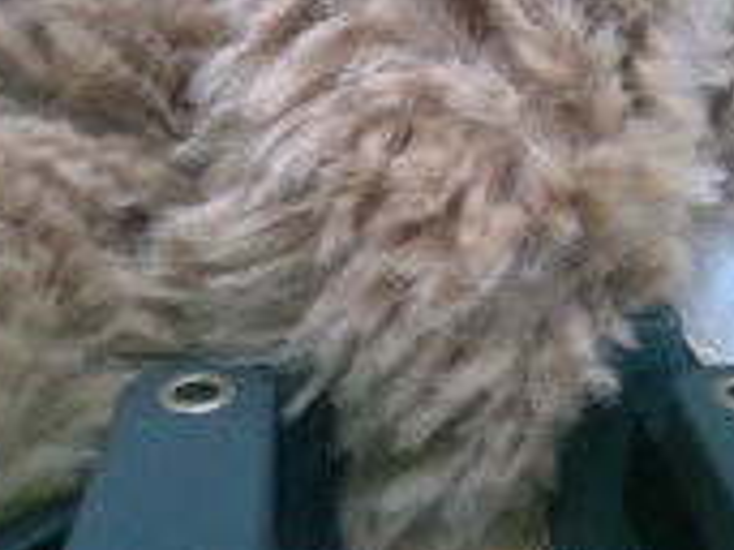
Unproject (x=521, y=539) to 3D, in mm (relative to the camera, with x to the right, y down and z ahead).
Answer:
(14, 24, 84)

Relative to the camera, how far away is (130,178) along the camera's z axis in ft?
0.267

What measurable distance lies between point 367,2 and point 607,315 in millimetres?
34

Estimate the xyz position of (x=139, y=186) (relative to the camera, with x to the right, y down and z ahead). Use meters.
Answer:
(-0.020, -0.008, 0.081)

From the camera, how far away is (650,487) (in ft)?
0.261

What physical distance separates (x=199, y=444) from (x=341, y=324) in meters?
0.016

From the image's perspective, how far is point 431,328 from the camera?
7.7 cm

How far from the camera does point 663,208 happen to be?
79 millimetres

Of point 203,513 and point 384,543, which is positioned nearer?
point 203,513

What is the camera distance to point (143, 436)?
0.070 m

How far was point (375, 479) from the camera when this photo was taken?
82mm

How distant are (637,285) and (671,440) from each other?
1.4 centimetres

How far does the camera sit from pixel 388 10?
0.077 meters

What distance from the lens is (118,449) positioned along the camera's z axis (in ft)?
0.224

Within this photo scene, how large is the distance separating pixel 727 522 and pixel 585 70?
3.8cm

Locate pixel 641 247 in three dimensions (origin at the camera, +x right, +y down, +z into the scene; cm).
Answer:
(2.3, -0.2, 7.9)

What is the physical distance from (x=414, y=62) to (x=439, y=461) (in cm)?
3.4

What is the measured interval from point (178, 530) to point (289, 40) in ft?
0.136

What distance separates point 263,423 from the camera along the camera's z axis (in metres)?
0.072
